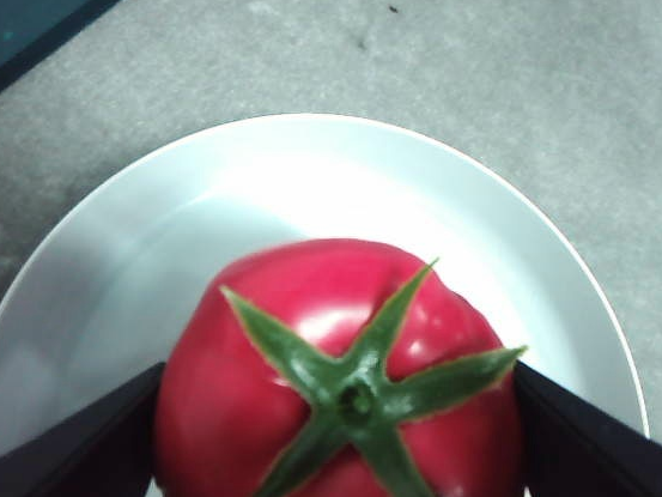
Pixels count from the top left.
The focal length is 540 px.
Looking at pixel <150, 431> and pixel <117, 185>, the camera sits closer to pixel <150, 431>.
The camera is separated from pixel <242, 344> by 9cm.
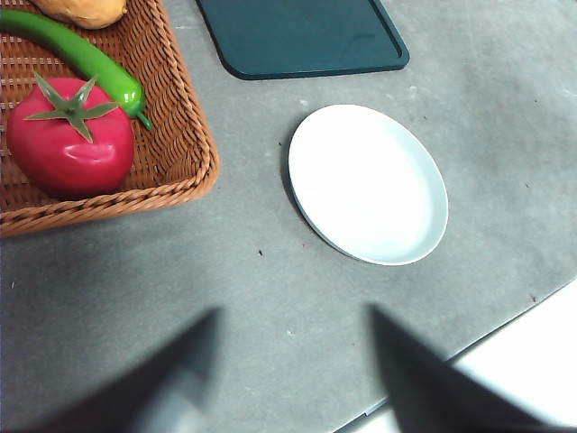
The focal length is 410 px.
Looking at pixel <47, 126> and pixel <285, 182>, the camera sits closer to pixel <47, 126>.
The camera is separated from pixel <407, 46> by 58cm.
